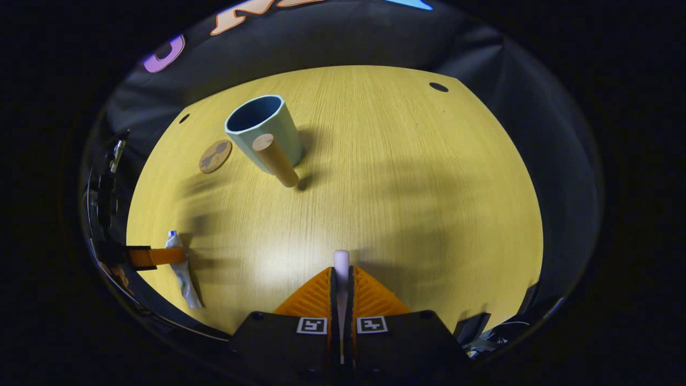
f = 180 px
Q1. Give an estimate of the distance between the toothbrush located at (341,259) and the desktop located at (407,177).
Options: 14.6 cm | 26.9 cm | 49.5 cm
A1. 14.6 cm

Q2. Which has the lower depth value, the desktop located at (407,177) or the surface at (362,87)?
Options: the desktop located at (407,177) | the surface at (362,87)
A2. the desktop located at (407,177)

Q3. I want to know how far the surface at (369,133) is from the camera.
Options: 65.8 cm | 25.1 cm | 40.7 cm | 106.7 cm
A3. 25.1 cm

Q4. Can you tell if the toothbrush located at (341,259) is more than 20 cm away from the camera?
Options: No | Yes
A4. No

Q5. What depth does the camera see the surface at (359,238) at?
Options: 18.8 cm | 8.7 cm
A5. 18.8 cm

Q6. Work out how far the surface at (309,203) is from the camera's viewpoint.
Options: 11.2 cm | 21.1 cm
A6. 21.1 cm

